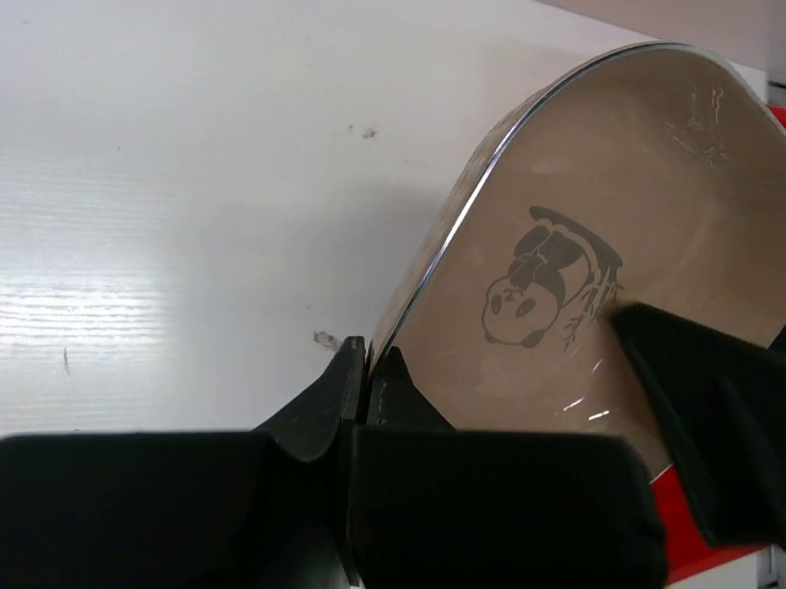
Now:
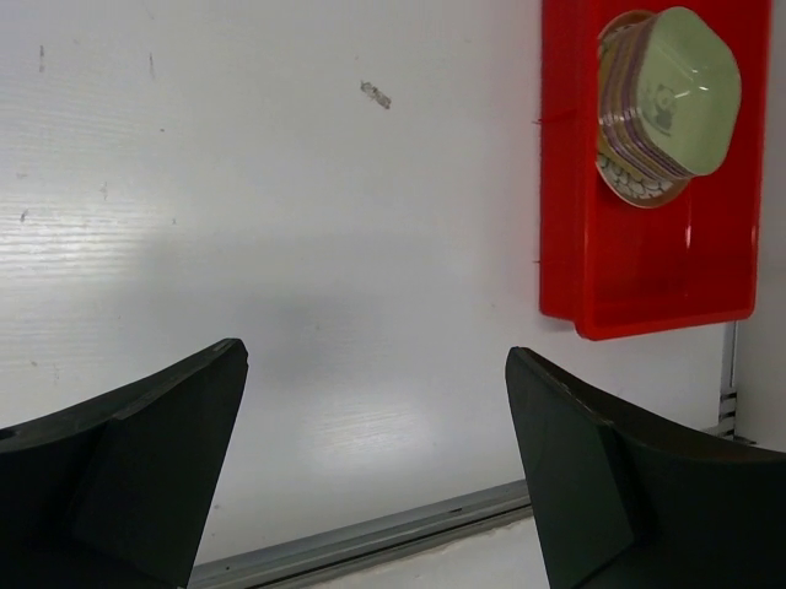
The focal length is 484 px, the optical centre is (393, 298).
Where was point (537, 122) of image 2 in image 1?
hidden
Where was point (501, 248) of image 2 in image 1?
hidden
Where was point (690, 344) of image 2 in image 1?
hidden
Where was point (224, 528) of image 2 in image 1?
out of view
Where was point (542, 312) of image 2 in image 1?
hidden
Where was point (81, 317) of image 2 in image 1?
out of view
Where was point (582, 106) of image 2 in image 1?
hidden
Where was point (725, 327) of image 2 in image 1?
hidden
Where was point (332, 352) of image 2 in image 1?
out of view
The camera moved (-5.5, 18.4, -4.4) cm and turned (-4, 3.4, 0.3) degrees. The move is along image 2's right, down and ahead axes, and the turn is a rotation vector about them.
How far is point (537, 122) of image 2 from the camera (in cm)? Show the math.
Same point in image 1: hidden, so can't triangulate
Depth by eye: about 49.2 cm
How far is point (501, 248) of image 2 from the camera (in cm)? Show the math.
Same point in image 1: hidden, so can't triangulate
Depth by eye: about 48.7 cm
